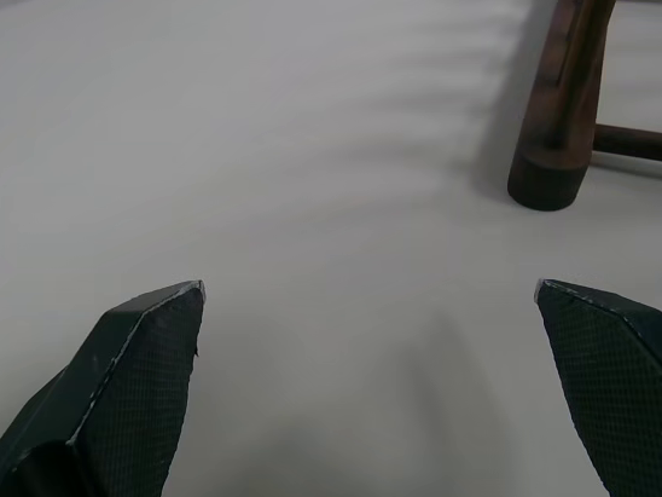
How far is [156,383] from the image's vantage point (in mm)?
75

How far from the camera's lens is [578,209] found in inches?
6.70

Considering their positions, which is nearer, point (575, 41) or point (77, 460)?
point (77, 460)

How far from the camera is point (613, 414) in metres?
0.07

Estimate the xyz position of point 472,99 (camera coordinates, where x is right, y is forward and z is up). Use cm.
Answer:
(6.6, 22.1, 6.9)

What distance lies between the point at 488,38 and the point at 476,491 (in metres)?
0.24

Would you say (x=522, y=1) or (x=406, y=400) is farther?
(x=522, y=1)

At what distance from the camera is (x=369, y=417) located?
0.12m

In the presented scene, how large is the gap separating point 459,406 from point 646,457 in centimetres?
5.6

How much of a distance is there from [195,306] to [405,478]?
6.3 centimetres

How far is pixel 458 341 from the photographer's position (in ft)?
0.44

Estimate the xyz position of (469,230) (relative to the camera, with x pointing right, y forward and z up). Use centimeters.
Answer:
(4.8, 16.7, 0.6)

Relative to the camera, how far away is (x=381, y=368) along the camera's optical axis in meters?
0.13

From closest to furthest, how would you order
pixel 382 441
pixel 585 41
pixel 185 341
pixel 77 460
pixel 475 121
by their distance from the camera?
1. pixel 77 460
2. pixel 185 341
3. pixel 382 441
4. pixel 585 41
5. pixel 475 121

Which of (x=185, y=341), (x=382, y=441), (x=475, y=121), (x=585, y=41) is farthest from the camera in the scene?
(x=475, y=121)

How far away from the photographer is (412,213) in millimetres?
173

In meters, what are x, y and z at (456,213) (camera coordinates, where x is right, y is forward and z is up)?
(0.045, 0.172, 0.013)

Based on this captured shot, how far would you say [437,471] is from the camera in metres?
0.11

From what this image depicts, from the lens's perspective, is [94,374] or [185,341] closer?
[94,374]

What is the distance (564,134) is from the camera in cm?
16.3

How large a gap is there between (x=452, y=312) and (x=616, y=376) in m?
0.07

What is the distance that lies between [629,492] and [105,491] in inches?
2.97
